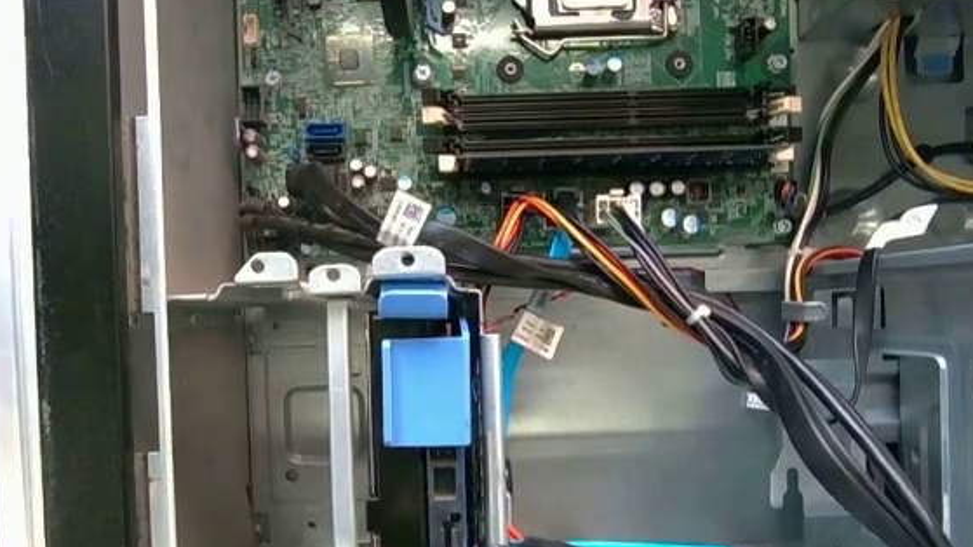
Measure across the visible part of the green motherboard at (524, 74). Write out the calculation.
True size ≈ 24.4 cm
Edges: (241, 74), (789, 74)
Size in pixels = 789 − 241 = 548 px
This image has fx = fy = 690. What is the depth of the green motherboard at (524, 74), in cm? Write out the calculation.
Depth = focal length × true size ÷ size in pixels = 690 × 24.4 ÷ 548 = 30.7 cm
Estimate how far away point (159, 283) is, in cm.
15.6
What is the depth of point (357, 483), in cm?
17.0
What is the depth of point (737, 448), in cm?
32.5
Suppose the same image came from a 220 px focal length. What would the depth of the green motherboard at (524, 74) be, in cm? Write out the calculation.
Depth = focal length × true size ÷ size in pixels = 220 × 24.4 ÷ 548 = 9.8 cm
